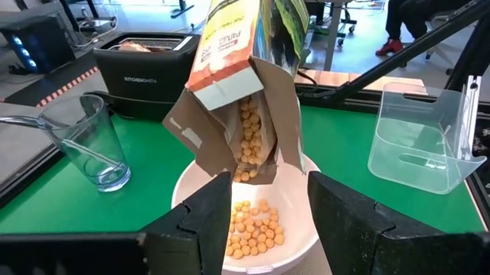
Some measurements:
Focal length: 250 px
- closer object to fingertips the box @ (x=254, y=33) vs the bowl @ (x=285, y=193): box
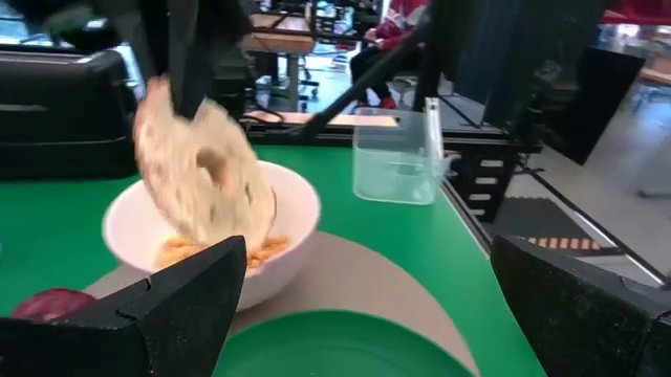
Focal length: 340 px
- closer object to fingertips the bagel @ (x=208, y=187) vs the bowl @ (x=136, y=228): bagel
